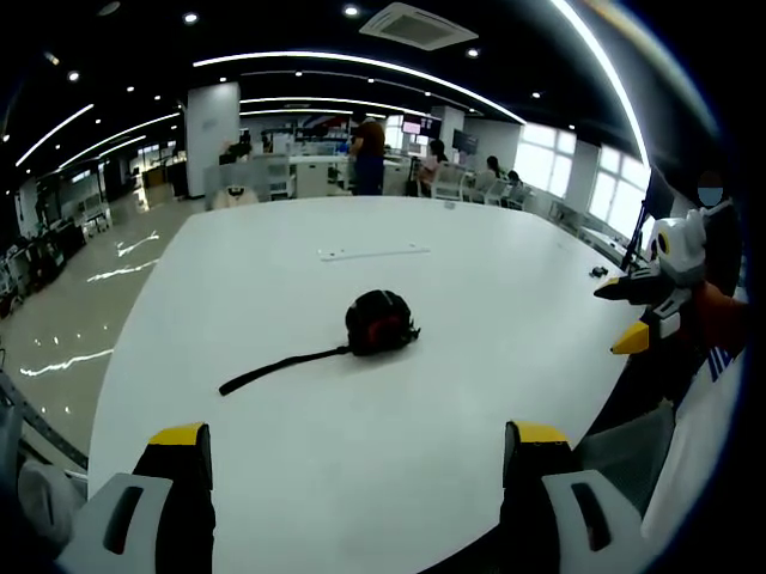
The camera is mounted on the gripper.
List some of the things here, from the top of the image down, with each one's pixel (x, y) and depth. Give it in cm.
- computer monitor: [427, 127]; 306.1 cm
- computer monitor: [462, 141]; 336.3 cm
- white office chair: [448, 183]; 286.0 cm
- white office chair: [475, 188]; 317.7 cm
- white office chair: [493, 195]; 338.3 cm
- white office chair: [512, 196]; 341.4 cm
- black tape measure: [378, 321]; 31.5 cm

